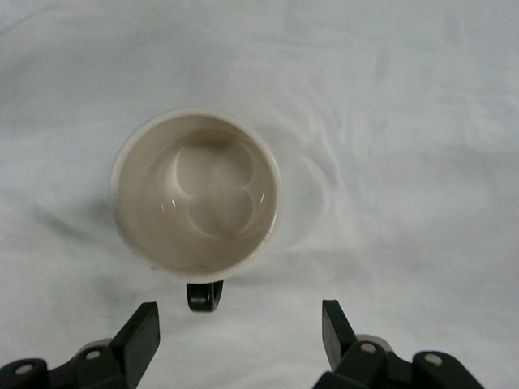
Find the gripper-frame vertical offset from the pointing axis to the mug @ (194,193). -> up: 52 mm
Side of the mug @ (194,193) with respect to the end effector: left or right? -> left
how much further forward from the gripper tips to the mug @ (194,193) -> 87 mm
